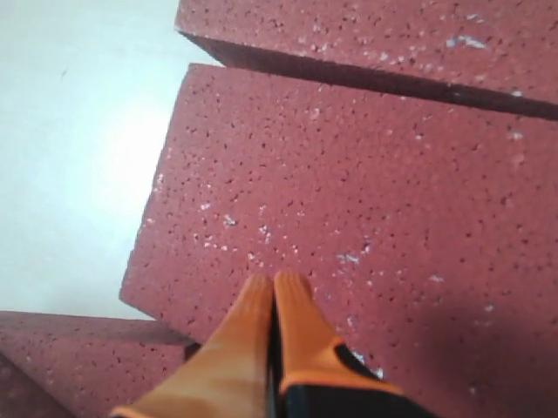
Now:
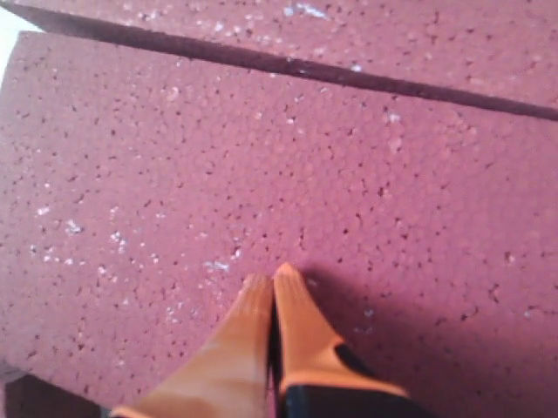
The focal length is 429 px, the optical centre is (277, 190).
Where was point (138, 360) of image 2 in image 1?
hidden
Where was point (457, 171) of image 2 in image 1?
out of view
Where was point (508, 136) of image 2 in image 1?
out of view
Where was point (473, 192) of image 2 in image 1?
out of view
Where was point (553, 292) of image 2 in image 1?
out of view
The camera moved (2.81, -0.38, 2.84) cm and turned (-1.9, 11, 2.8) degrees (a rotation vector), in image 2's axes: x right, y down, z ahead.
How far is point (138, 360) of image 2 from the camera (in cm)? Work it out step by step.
Same point in image 1: hidden, so can't triangulate
Estimated depth ≈ 13.5 cm
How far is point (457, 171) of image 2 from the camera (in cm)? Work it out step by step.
Same point in image 1: out of view, so can't triangulate
Estimated depth ≈ 11.9 cm
